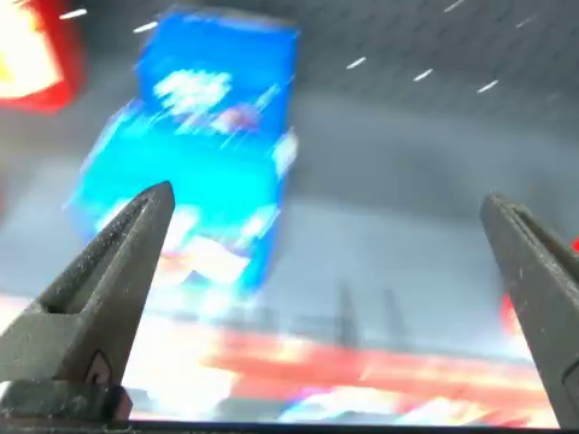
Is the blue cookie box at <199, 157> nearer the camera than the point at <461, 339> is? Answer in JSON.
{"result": true}
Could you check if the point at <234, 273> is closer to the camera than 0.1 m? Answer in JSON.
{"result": false}
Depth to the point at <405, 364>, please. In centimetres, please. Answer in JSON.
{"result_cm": 28.2}
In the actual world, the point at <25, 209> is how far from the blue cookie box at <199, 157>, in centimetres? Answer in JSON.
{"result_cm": 16.9}
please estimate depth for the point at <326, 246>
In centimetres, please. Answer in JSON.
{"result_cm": 32.8}
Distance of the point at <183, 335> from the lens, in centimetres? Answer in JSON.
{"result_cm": 27.5}
